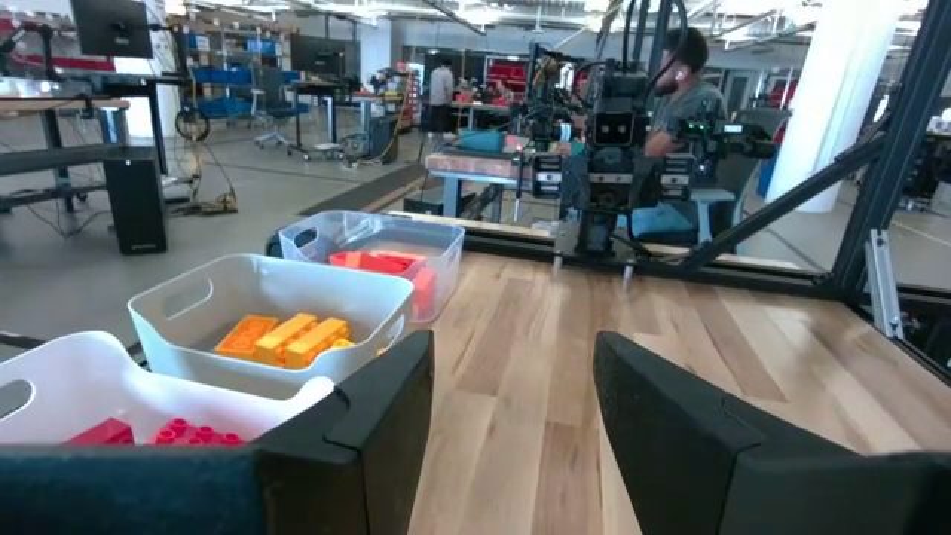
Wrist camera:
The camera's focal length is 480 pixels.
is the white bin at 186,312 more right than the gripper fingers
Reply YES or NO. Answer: NO.
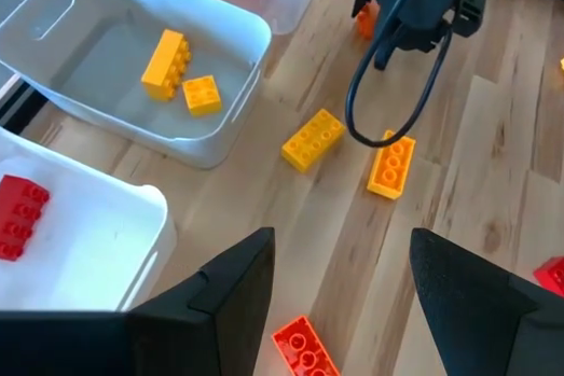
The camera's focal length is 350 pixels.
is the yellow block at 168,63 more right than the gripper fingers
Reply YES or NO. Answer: NO.
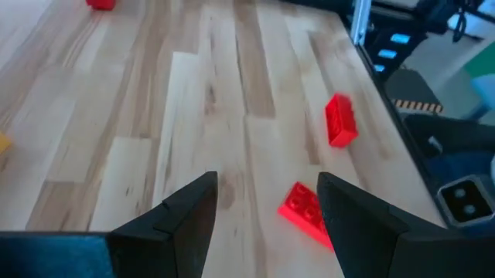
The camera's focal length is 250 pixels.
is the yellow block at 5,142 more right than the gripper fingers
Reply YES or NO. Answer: NO.
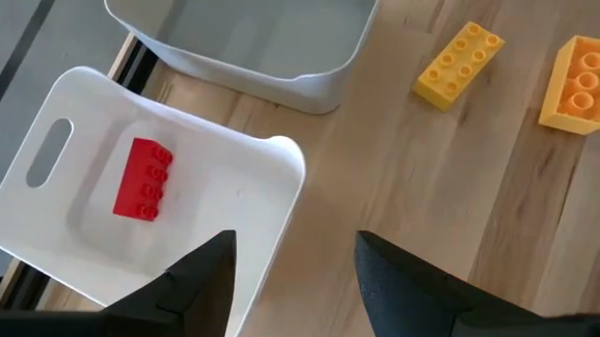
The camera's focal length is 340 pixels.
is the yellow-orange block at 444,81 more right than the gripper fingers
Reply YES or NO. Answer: YES.
